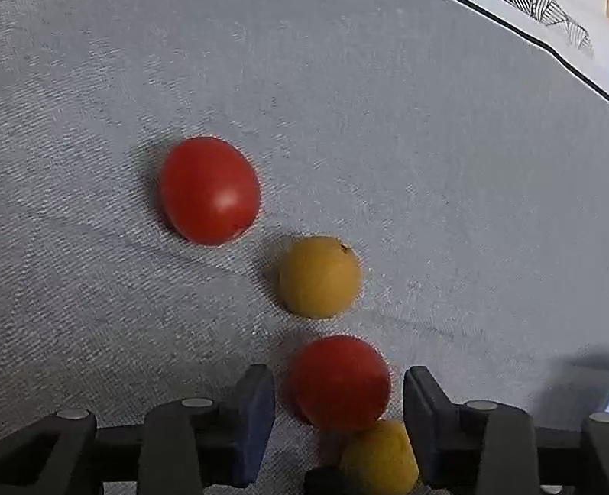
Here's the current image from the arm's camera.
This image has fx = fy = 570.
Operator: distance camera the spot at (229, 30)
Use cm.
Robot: 22.0 cm or so.
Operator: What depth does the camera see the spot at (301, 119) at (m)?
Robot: Approximately 0.222 m.
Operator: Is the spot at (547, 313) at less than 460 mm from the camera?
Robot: Yes.
